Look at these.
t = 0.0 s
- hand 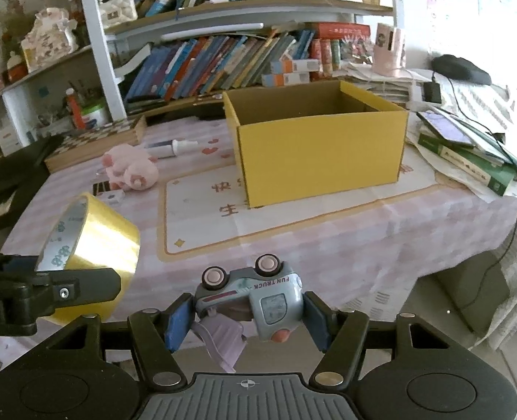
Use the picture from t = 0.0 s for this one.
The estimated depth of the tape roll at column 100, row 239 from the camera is 13.5 cm.
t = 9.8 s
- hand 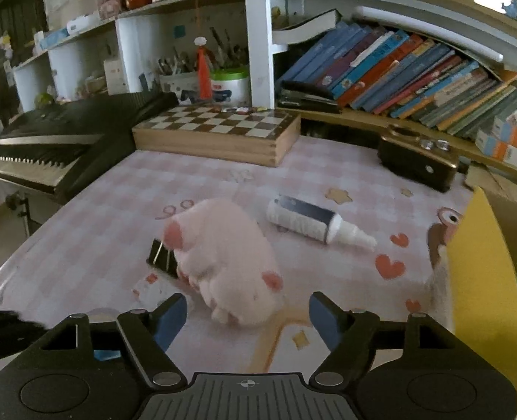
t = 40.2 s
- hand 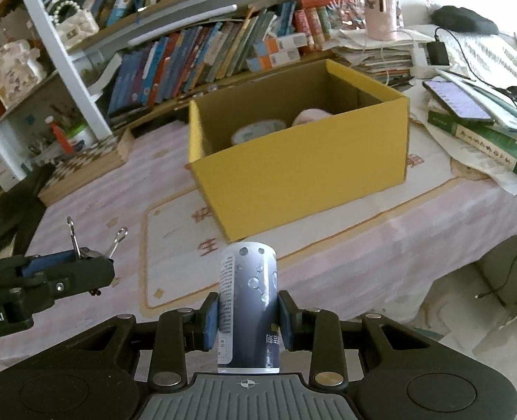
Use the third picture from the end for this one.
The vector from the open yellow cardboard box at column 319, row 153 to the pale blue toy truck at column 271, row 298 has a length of 25.7 cm.
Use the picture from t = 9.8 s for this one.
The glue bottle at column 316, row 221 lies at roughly 26.9 cm from the camera.
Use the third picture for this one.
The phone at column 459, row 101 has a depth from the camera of 34.3 cm.
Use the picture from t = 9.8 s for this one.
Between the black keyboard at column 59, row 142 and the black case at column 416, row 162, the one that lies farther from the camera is the black keyboard.
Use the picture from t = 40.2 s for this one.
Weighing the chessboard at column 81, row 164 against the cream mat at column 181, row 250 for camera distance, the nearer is the cream mat.
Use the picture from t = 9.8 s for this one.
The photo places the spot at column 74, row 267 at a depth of 26.1 cm.
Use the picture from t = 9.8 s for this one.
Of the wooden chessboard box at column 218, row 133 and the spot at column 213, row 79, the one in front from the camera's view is the wooden chessboard box at column 218, row 133.
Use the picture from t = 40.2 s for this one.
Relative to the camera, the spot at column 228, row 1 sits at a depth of 67.1 cm.
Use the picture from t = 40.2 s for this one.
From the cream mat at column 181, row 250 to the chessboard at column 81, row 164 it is 45.6 cm.
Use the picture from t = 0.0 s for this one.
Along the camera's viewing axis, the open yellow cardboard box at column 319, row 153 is 34.1 cm out.
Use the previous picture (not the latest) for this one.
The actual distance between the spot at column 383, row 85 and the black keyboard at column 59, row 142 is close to 73.6 cm.
